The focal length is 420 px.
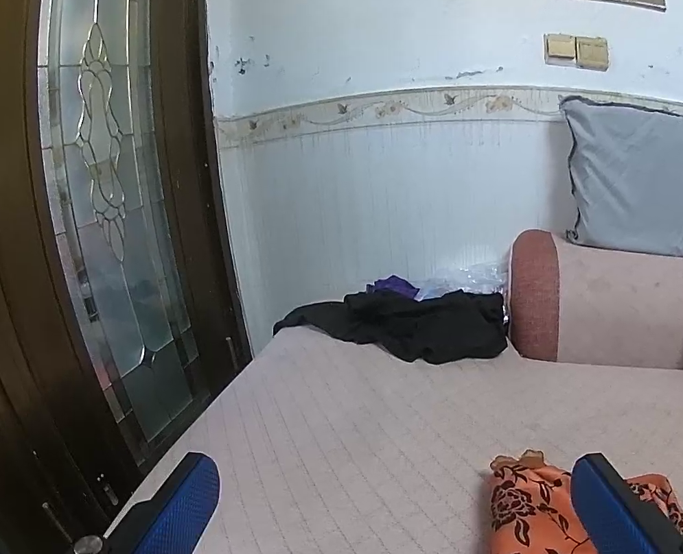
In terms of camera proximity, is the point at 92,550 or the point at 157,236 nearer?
the point at 92,550

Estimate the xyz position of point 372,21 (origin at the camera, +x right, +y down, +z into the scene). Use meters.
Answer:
(0.061, -0.699, 0.994)

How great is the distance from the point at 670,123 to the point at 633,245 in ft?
1.02

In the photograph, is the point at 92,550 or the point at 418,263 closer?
the point at 92,550

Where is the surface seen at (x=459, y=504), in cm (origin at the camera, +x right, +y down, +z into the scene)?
(14.0, 27.5, 44.3)

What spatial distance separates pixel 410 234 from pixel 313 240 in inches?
12.09

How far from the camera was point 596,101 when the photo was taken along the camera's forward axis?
0.82 meters

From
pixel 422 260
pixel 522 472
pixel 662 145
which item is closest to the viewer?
pixel 522 472

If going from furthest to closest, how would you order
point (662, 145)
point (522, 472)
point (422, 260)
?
1. point (422, 260)
2. point (662, 145)
3. point (522, 472)

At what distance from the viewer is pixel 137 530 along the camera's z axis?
0.07m

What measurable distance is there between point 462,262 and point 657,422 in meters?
0.66

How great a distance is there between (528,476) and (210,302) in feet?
3.60

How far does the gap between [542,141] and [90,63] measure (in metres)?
1.09

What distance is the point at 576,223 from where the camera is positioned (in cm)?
88.1

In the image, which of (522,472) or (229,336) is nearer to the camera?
(522,472)

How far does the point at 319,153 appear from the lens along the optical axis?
1.18 metres

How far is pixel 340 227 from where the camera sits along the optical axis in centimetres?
122.4

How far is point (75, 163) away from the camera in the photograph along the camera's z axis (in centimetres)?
79.5

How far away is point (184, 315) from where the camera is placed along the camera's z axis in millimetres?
1193

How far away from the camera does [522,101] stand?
903 millimetres

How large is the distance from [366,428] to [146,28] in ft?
3.71

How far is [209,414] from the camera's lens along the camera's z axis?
27.62 inches

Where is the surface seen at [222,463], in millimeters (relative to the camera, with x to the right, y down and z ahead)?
(-184, 270, 570)
